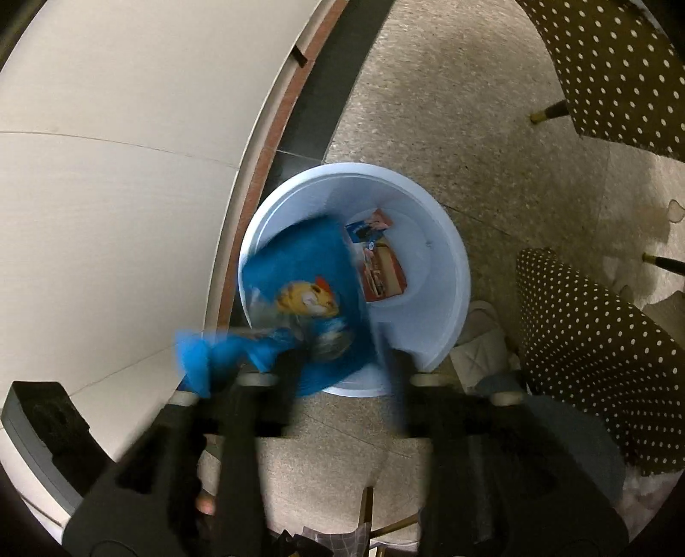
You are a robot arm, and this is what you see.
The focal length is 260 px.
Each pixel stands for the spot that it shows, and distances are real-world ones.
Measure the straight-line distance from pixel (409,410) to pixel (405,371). Estimated: 1.8cm.
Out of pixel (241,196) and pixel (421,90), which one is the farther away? Pixel (241,196) is the more distant one.
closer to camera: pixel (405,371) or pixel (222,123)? Pretty sure it's pixel (405,371).
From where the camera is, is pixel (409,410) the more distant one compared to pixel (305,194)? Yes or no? no
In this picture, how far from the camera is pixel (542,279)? Estimated at 24.3cm.
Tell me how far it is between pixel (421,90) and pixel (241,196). Just about 43.5cm.
